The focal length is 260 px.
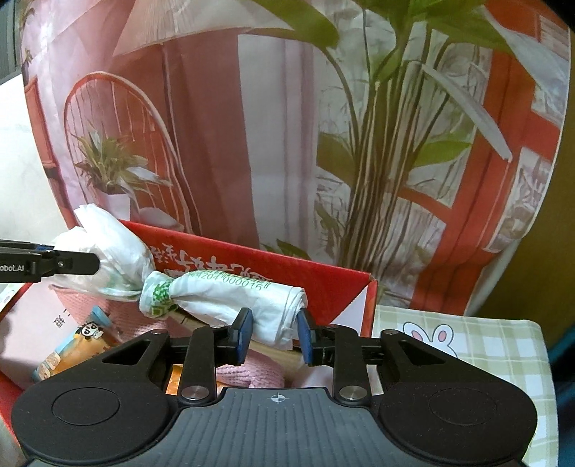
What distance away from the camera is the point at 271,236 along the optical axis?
17.31 inches

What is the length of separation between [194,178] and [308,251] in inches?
8.52

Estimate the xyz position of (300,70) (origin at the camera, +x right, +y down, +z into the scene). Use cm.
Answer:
(2.8, -20.4, 25.3)

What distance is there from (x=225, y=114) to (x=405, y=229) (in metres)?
0.289

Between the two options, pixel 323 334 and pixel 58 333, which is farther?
pixel 58 333

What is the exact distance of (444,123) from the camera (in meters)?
0.231

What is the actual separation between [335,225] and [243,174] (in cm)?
15.3

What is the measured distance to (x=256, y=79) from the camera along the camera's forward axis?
27.2 cm

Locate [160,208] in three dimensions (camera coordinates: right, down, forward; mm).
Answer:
(-211, -79, 459)

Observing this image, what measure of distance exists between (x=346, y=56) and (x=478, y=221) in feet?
0.826

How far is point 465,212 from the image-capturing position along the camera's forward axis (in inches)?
10.84

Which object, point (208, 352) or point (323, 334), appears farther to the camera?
point (323, 334)

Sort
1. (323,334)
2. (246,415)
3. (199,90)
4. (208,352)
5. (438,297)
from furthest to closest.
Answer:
1. (438,297)
2. (199,90)
3. (323,334)
4. (208,352)
5. (246,415)

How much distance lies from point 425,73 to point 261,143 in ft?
0.731

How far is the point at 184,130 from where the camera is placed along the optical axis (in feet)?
1.118

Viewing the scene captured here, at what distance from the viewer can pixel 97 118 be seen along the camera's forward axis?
0.377 meters

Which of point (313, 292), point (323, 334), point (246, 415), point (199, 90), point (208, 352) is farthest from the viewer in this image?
point (199, 90)

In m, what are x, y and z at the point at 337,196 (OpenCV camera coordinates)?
(0.085, -0.075, 0.357)

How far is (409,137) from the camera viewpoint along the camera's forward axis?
26.4cm

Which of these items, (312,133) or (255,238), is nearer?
(312,133)

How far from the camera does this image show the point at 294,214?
398 mm

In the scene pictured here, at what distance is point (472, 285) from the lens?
32.9 cm

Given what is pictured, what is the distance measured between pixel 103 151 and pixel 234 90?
31.5 centimetres
